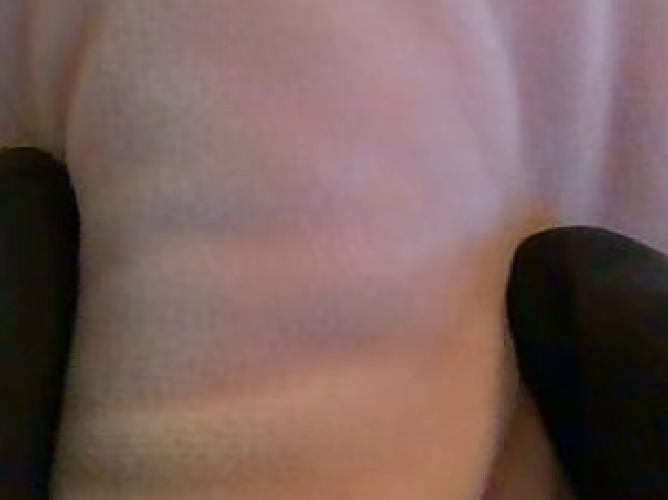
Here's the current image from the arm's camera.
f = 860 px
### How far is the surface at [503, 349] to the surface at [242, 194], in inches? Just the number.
1.3

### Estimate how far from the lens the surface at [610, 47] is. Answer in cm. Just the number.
9.7

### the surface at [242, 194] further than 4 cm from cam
yes

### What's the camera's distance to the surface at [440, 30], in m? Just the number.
0.086

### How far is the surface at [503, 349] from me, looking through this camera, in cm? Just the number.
9.1

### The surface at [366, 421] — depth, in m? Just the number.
0.077

